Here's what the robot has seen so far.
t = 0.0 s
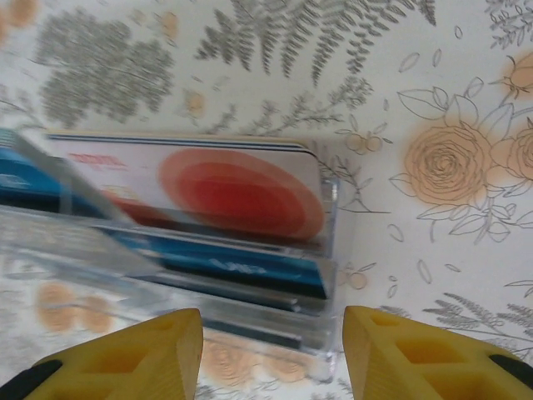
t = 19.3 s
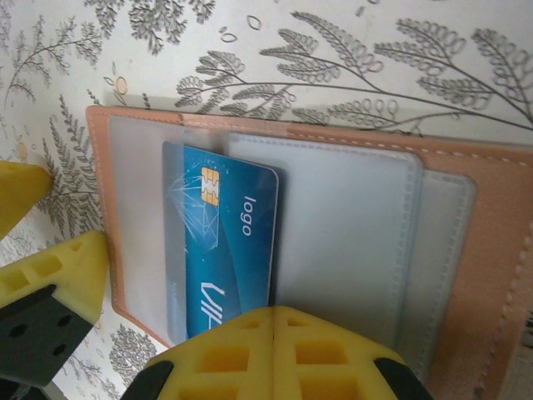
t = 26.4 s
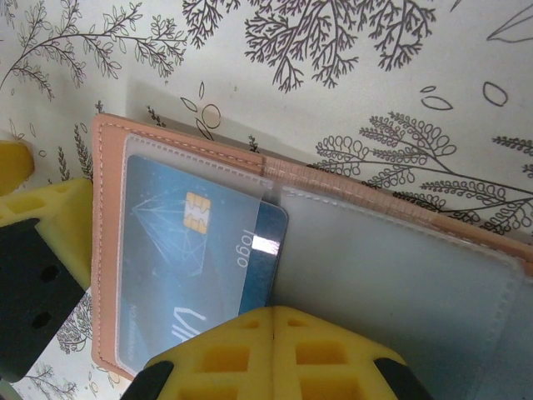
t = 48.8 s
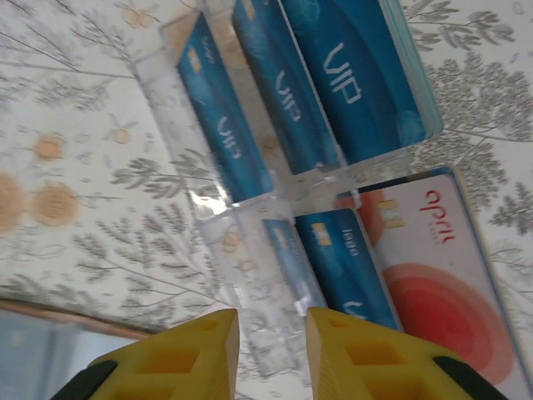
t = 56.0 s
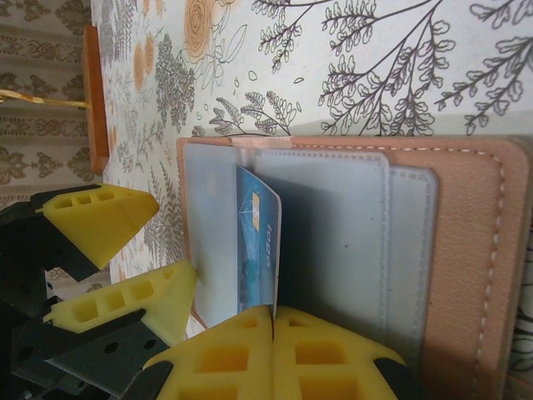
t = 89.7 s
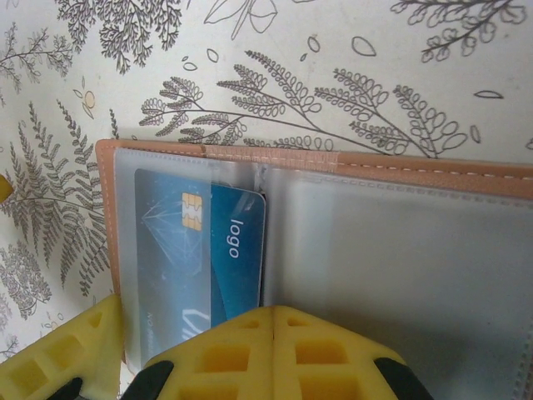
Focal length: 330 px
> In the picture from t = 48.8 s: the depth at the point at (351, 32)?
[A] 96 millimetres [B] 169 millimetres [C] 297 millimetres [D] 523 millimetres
A
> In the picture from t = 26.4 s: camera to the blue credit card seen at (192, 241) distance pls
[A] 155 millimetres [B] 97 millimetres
B
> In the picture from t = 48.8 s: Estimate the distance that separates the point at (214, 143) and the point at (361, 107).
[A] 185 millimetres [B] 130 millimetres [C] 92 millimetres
C
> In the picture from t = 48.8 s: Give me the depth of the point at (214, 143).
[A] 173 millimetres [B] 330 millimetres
A
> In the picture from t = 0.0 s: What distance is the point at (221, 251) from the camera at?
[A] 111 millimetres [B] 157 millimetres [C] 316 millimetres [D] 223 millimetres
A
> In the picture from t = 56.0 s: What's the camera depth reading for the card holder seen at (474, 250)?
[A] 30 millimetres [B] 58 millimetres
B
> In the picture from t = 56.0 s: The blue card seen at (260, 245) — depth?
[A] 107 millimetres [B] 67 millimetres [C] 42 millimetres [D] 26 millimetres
A
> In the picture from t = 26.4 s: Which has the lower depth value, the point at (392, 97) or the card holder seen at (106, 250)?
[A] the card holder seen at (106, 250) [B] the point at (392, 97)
B
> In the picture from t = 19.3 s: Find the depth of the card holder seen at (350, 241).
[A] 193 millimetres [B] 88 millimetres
B
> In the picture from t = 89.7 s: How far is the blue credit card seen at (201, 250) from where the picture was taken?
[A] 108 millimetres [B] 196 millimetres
A
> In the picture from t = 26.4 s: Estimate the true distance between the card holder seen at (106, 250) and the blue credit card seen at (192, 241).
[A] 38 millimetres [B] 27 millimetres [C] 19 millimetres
A
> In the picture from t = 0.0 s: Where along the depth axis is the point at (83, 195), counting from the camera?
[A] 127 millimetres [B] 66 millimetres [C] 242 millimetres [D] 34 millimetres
A
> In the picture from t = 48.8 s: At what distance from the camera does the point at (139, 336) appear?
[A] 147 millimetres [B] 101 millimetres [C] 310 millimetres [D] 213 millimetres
D
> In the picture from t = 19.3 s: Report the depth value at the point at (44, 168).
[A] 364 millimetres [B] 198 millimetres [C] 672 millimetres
B
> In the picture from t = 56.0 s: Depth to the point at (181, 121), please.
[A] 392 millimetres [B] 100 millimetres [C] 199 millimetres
C
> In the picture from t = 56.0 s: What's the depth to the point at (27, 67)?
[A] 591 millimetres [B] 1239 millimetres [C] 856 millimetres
A
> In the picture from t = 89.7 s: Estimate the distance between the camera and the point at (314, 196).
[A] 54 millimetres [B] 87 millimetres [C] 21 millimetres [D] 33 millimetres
B
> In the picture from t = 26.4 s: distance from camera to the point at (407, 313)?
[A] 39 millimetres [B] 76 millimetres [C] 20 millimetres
B
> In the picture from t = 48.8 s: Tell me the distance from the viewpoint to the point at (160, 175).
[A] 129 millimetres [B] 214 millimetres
B
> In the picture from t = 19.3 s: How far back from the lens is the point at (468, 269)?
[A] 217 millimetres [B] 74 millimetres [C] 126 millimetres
B
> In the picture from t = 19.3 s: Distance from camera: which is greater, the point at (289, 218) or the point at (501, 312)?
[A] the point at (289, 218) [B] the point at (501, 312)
A
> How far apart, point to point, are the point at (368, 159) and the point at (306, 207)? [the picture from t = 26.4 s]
19 millimetres
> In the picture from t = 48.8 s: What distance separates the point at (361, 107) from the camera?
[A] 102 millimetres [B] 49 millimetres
A
